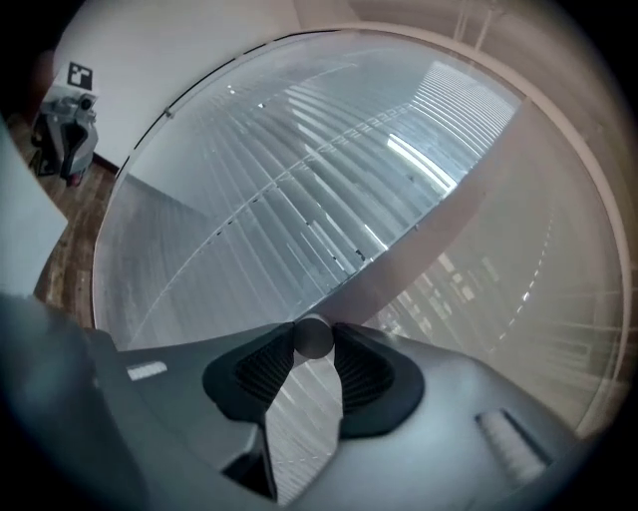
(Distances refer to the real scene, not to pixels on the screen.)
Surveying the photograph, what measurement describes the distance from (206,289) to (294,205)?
152 mm

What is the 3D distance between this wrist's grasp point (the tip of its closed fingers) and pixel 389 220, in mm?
115

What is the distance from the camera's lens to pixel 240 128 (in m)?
0.243

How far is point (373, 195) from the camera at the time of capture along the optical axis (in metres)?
0.145

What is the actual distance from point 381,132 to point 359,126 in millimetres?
33

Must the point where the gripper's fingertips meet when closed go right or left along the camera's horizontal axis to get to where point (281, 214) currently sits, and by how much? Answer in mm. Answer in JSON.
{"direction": "left", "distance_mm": 31}

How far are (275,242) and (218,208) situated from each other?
12.0 centimetres

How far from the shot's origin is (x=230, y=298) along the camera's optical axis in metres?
0.151

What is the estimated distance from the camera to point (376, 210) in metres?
0.140

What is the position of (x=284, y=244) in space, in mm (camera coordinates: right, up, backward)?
(-32, 5, -153)

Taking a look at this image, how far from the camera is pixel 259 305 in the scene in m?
0.141

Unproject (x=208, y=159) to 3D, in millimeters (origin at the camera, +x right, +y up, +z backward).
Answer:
(-217, 183, -241)

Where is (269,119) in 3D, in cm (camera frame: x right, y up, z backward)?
(-8.8, 24.8, -22.8)

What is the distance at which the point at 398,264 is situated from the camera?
0.101 meters

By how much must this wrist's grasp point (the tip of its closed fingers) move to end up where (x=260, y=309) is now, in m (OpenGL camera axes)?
(-0.048, -0.008, -0.033)

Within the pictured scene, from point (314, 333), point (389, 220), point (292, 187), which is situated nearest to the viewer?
point (314, 333)

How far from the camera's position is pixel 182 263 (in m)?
0.189

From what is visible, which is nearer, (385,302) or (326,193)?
(385,302)

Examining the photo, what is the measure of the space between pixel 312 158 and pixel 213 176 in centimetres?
18.2

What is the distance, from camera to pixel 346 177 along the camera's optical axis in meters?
0.158

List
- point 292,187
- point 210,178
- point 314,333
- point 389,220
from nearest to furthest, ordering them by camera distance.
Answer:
point 314,333 < point 389,220 < point 292,187 < point 210,178

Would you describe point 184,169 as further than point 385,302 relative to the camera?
Yes

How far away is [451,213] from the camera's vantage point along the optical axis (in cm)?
10.1

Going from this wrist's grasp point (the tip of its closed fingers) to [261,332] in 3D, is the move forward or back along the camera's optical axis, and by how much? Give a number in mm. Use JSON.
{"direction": "back", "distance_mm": 30}

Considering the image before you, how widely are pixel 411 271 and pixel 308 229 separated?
10.0cm

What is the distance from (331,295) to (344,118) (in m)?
0.252

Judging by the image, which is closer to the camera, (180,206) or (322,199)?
(322,199)
